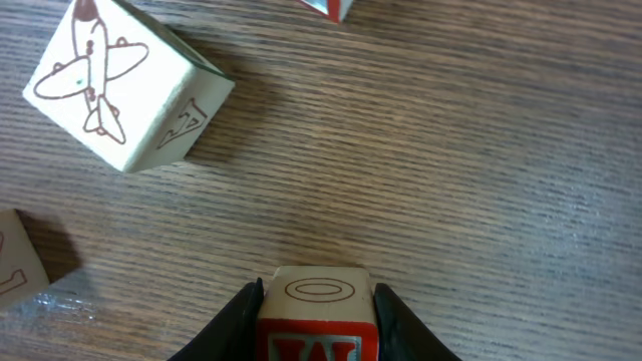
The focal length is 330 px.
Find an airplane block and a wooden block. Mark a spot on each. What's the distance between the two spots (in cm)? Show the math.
Airplane block: at (125, 86), depth ~ 7.0 cm
Wooden block: at (317, 316), depth ~ 7.5 cm
Gap across the image ~ 6.6 cm
Depth gap = 7.5 - 7.0 = 0.5 cm
Straight-line distance = sqrt(gap across the image**2 + depth gap**2) = sqrt(6.6**2 + 0.5**2) = 6.6 cm
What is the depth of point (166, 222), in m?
0.107
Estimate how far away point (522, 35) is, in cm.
9.1
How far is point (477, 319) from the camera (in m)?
0.106
